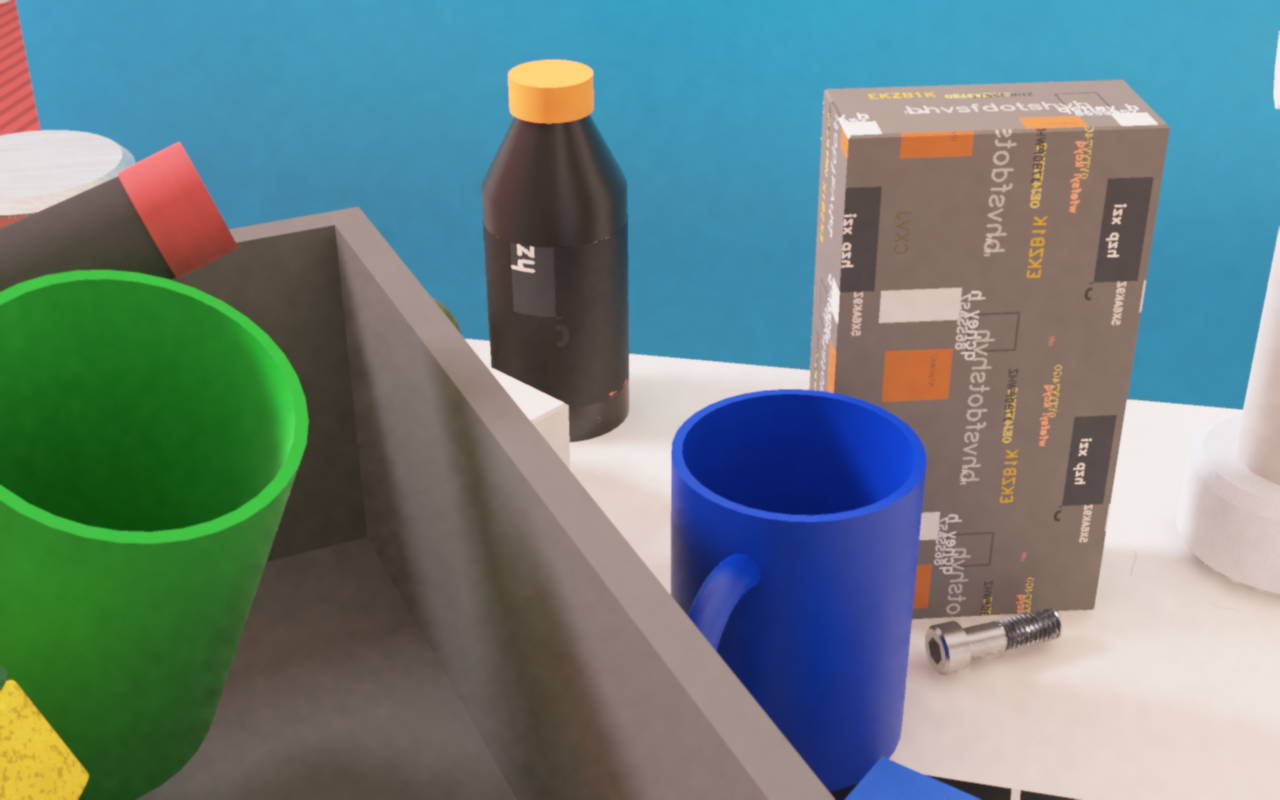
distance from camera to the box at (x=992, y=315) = 19.3 inches
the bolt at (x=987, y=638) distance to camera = 20.4 inches
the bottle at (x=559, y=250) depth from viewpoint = 23.7 inches
